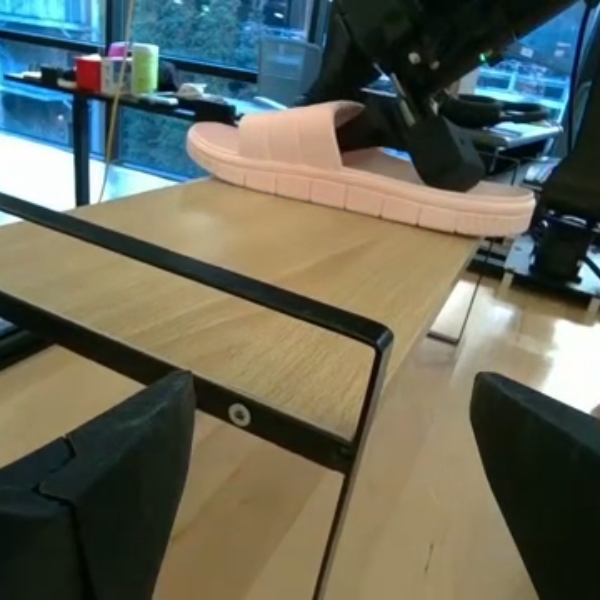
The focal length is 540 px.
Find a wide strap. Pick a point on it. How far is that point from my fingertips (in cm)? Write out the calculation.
Where the fingertips would meet: pixel (331, 399), depth ≈ 11.0 cm
Wide strap: pixel (285, 135), depth ≈ 35.9 cm
Ahead = object depth - fingertip depth = 35.9 - 11.0 = 24.9 cm
Right of the fingertips ≈ -0.7 cm
Down from the fingertips ≈ -13.1 cm
Straight-line distance = sqrt(ahead^2 + right^2 + down^2) = sqrt(24.9^2 + (-0.7)^2 + (-13.1)^2) = 28.1 cm
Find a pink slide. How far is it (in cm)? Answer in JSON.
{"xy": [345, 184], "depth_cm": 34.8}
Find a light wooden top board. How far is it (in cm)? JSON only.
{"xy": [112, 289], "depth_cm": 21.1}
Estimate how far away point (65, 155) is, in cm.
376.4
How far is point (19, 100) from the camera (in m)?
3.813
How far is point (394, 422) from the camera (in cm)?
40.3
